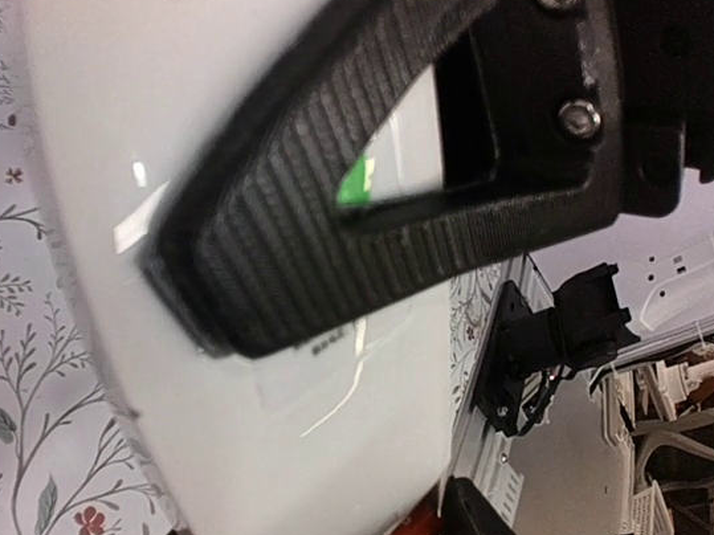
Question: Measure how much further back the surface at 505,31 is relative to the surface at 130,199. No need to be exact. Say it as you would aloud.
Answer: three centimetres

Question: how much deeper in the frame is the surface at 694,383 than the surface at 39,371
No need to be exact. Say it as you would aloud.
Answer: eighty-six centimetres

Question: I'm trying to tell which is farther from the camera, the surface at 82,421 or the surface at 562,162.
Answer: the surface at 82,421

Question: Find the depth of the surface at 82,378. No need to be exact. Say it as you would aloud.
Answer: eighteen centimetres

